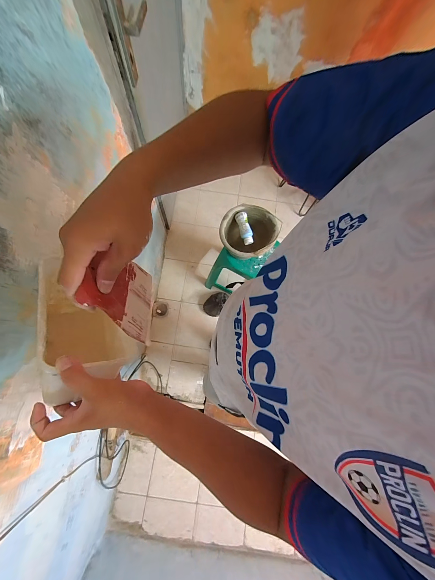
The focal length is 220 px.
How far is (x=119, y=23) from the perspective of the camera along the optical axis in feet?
2.180

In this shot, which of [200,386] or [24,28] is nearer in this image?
[24,28]

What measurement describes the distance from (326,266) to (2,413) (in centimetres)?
63.8

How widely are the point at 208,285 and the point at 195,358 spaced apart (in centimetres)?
50.3

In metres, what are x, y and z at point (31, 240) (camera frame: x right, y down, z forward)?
(-0.384, -0.096, 0.441)

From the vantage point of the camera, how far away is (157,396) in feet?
0.906

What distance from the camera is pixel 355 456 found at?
0.540 feet

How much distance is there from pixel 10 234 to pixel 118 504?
151.1cm

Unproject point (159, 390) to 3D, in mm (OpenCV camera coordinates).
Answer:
(-384, 669, 1340)

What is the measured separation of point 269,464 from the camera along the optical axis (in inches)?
11.09

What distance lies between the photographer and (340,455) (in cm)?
17.6

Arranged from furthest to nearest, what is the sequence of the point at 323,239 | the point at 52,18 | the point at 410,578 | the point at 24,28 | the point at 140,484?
the point at 140,484
the point at 52,18
the point at 24,28
the point at 323,239
the point at 410,578

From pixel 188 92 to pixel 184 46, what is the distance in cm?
19.0

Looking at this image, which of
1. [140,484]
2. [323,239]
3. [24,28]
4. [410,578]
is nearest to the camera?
[410,578]

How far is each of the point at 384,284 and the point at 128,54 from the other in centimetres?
100.0

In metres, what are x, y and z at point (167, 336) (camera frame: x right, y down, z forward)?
(-0.339, 0.330, 1.422)

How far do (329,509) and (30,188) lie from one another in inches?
26.61

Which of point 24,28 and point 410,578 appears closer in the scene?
point 410,578

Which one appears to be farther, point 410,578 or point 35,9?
point 35,9

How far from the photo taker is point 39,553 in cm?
55.9

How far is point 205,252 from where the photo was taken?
161.3 cm

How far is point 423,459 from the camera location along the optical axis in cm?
13.9

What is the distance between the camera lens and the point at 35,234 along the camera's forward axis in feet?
1.475
